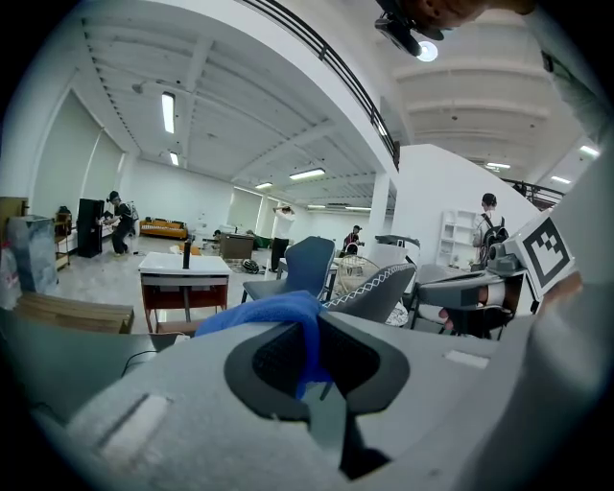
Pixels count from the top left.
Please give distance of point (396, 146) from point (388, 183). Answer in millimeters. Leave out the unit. 1893
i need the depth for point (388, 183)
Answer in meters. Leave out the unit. 2.672
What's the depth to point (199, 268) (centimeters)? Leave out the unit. 83.1
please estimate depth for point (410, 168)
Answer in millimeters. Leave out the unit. 3033
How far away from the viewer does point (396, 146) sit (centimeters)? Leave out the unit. 333.5
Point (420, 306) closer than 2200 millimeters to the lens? yes
